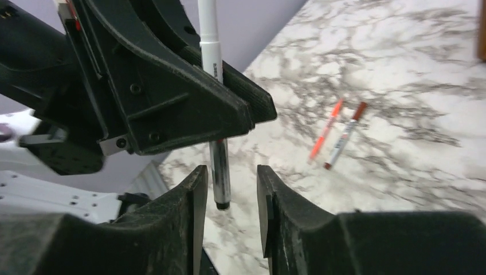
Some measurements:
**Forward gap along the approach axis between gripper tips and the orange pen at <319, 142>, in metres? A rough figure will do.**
0.20 metres in the pointing direction.

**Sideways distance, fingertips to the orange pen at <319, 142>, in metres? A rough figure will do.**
Maybe 0.14 metres to the right.

